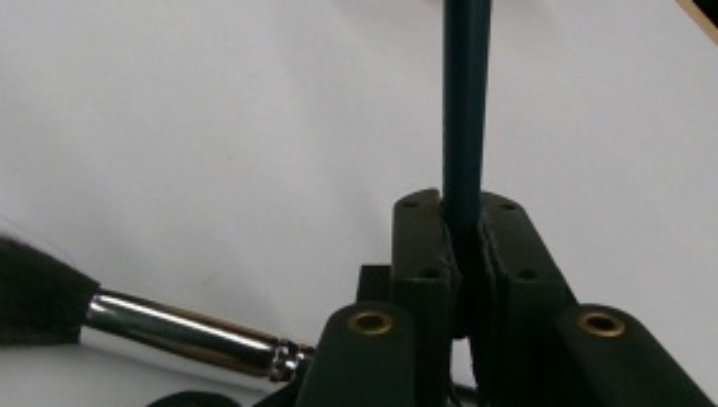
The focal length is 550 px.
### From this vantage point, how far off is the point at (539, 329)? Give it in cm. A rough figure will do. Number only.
7

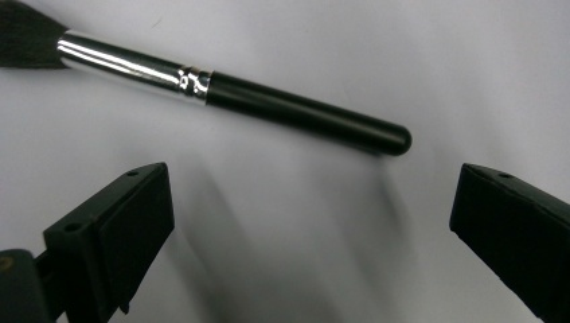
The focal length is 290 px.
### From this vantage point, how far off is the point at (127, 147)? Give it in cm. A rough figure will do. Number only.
10

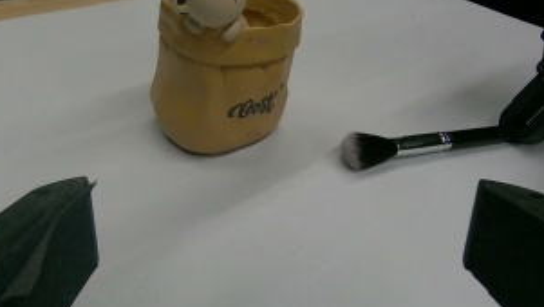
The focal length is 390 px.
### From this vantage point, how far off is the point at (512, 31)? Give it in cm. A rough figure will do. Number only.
48

